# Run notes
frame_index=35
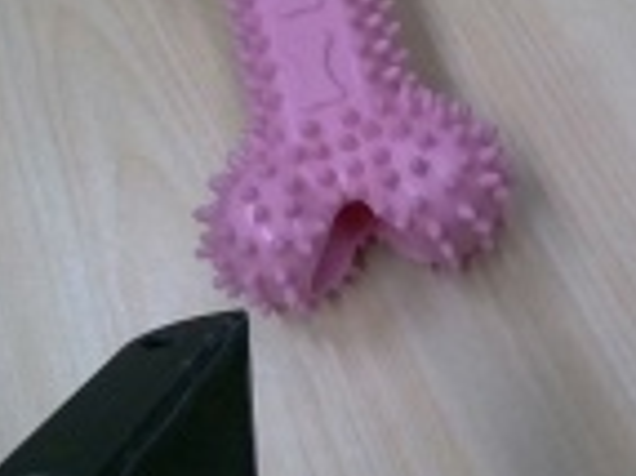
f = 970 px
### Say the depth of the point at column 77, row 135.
approx. 0.226 metres

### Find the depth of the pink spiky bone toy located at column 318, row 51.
approx. 0.184 metres

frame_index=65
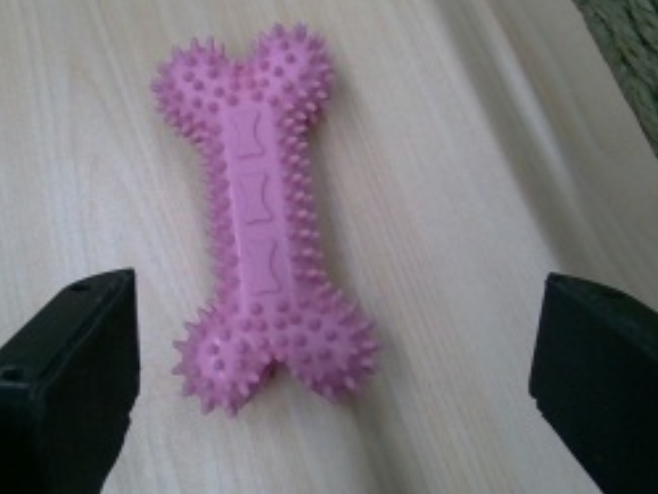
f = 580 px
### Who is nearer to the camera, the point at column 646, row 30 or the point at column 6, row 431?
the point at column 6, row 431

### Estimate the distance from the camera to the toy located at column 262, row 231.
approx. 0.165 metres

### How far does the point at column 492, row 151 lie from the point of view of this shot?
approx. 0.196 metres

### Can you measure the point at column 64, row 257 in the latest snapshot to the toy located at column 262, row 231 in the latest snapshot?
approx. 0.078 metres

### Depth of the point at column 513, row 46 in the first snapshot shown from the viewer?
approx. 0.203 metres

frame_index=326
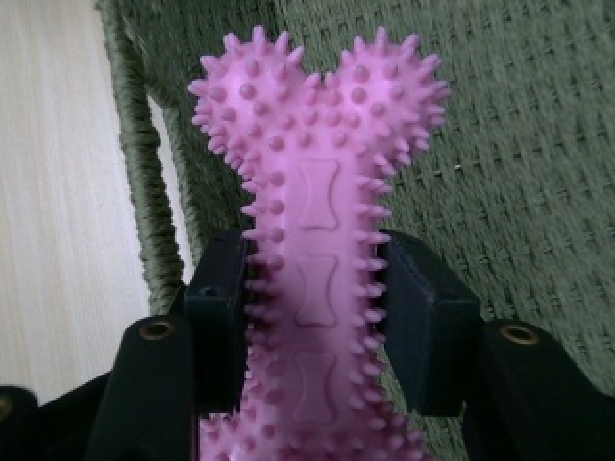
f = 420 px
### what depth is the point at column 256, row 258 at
approx. 0.080 metres

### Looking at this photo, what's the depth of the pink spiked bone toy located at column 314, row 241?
approx. 0.077 metres

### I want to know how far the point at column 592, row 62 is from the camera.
approx. 0.234 metres

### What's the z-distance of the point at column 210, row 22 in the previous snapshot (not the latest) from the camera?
approx. 0.212 metres

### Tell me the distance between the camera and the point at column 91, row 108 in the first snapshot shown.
approx. 0.228 metres

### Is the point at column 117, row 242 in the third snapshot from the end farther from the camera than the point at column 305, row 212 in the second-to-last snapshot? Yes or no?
yes

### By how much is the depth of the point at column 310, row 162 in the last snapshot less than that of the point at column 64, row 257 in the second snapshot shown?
0.115 metres

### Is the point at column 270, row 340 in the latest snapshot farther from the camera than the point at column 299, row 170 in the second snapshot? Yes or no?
no

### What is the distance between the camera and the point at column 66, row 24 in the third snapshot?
approx. 0.263 metres

